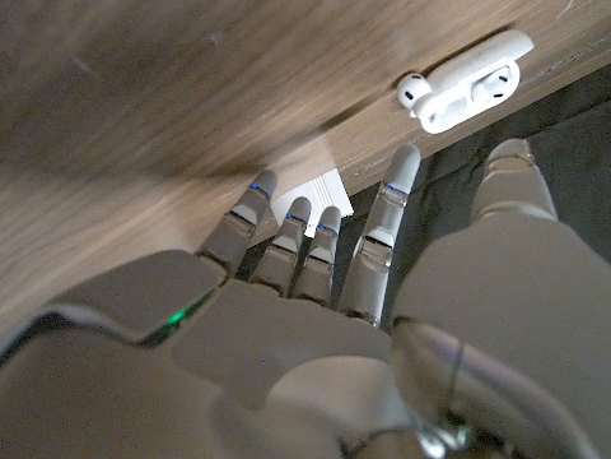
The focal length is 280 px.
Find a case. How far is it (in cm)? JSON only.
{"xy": [467, 78], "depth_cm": 15.4}
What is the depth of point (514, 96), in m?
0.375
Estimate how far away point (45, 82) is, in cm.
6.4
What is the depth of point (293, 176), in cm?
24.5
